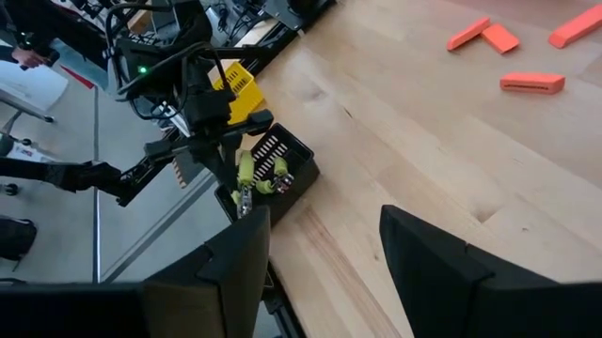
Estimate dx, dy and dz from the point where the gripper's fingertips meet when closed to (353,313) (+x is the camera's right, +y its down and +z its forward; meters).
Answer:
(0.051, 0.149, 0.237)

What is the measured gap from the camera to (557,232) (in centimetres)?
28.1

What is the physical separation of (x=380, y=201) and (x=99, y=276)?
2563 mm

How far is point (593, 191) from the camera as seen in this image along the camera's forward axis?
0.28 metres

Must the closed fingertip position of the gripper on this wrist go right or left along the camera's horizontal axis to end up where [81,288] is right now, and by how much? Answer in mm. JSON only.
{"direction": "left", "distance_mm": 35}

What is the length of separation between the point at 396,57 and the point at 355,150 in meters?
0.17

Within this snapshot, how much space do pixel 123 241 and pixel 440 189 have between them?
251.2 centimetres

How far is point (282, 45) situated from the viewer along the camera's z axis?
0.68m

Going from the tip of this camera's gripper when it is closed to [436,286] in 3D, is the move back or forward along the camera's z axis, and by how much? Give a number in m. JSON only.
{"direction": "back", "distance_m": 0.038}

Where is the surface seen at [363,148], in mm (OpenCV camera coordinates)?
(93, -26, 444)

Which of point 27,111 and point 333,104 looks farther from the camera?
point 27,111

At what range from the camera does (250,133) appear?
46.8 centimetres

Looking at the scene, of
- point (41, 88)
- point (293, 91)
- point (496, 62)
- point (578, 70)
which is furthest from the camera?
point (41, 88)

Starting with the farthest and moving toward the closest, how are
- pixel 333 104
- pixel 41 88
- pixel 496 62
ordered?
pixel 41 88 > pixel 333 104 > pixel 496 62

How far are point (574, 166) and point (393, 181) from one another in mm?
179

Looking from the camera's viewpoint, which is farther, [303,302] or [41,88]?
[41,88]

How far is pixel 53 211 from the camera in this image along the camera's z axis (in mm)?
3300

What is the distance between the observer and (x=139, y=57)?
0.37 meters

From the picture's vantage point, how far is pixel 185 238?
6.303 feet

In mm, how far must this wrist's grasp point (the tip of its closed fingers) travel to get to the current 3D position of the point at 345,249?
294

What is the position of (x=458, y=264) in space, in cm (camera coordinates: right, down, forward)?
(3.4, 2.1, 6.5)

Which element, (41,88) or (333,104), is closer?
(333,104)

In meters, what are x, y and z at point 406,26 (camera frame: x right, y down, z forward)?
(0.181, -0.236, 0.510)

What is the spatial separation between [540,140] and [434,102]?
13.2cm

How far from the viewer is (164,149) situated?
1.382 ft

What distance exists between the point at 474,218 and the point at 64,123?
222.00 inches

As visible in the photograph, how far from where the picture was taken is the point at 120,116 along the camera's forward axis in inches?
135.06
